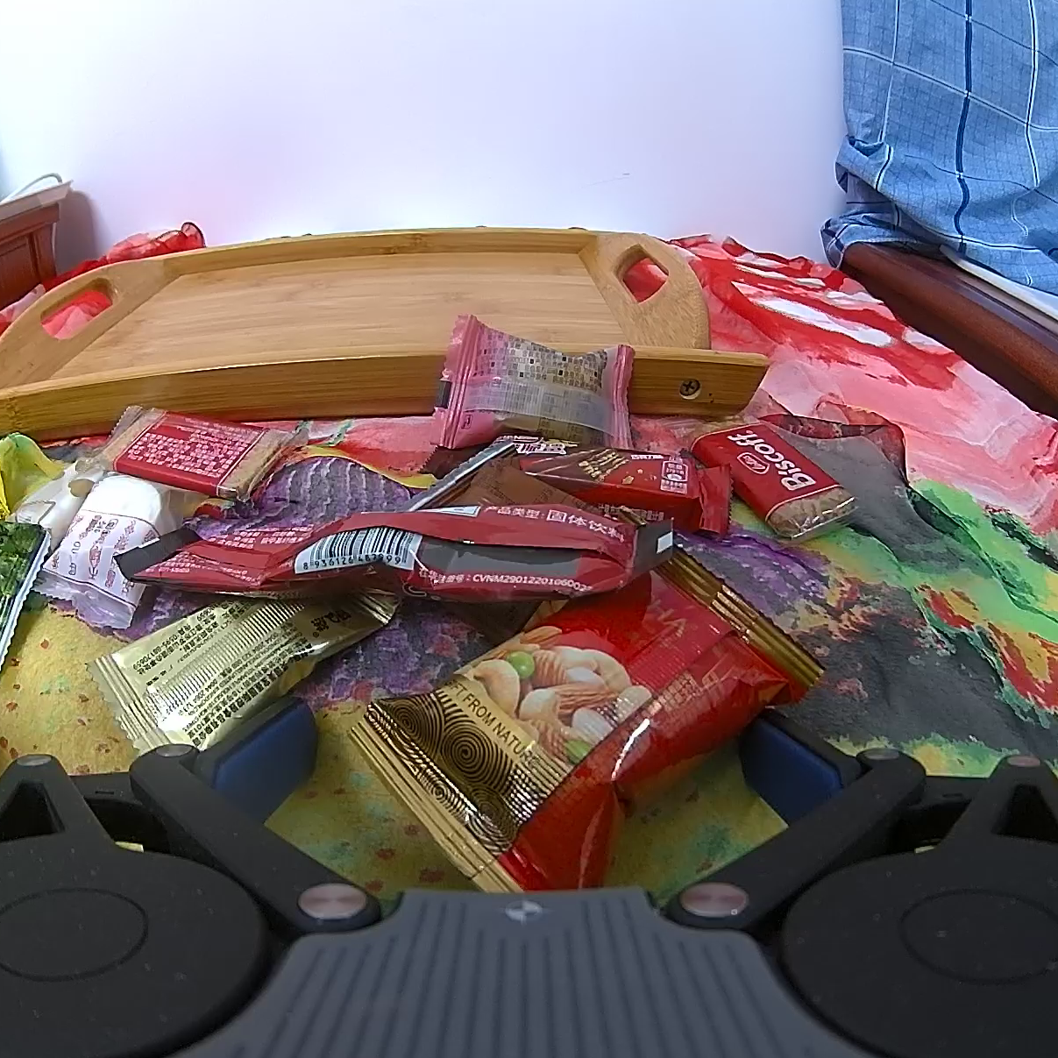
With only rightward moves allowed in the camera's view, which of the Biscoff biscuit or the long dark red packet @ x=403, y=559 should be moved to close the gap between them?
the long dark red packet

Looking at the front of a transparency of this image, is the long dark red packet @ x=403, y=559 on the right or left of the Biscoff biscuit?
left

